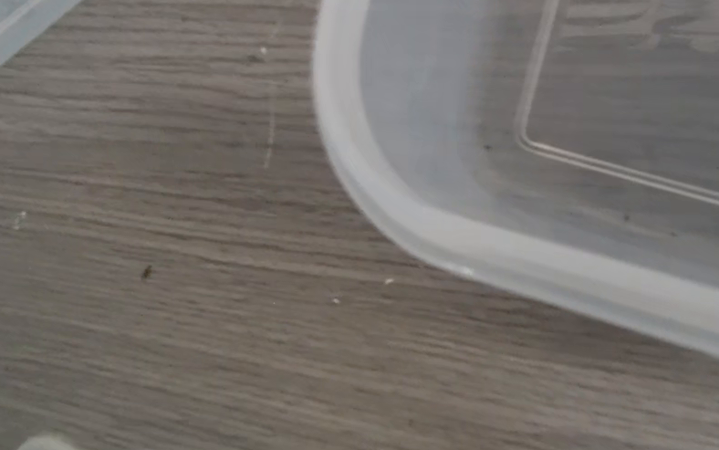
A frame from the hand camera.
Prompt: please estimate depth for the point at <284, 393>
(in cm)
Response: Approximately 16.2 cm

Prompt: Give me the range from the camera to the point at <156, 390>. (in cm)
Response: Approximately 17.7 cm

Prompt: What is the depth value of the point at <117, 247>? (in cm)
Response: Approximately 18.1 cm

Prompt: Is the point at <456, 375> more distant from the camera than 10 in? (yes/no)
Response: No

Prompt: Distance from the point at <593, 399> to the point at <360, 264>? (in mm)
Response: Approximately 62 mm

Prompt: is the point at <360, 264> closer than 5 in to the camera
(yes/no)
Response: No

